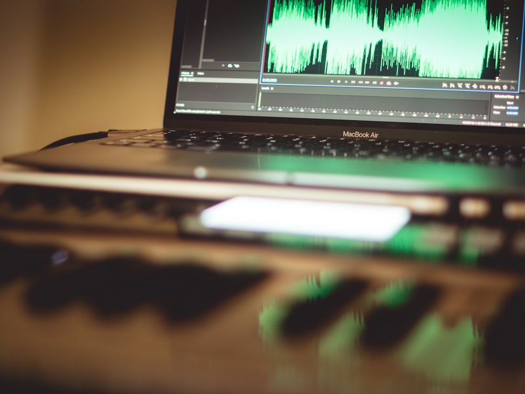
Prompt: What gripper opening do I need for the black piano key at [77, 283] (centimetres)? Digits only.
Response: 1.2

